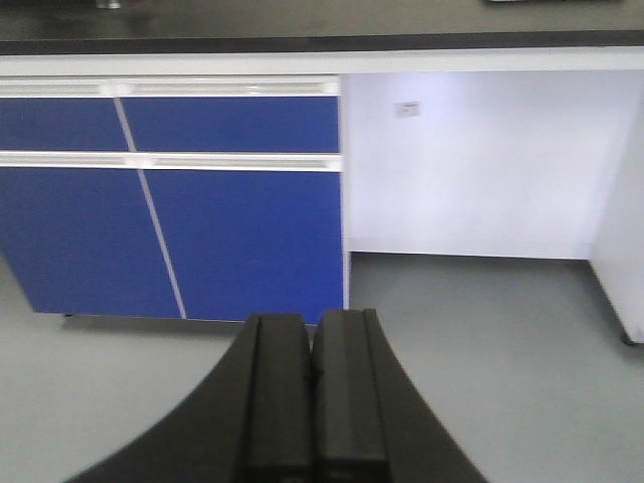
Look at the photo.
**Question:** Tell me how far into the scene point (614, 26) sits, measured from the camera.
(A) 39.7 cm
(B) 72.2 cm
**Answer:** B

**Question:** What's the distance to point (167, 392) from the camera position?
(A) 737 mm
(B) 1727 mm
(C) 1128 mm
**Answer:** C

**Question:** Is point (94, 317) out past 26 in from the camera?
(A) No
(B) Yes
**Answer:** B

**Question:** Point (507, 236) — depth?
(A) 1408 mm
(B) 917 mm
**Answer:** A

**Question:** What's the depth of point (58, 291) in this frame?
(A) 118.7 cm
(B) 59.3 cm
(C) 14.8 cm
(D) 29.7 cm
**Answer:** A

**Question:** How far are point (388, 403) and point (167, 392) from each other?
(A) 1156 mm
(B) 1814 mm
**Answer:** A

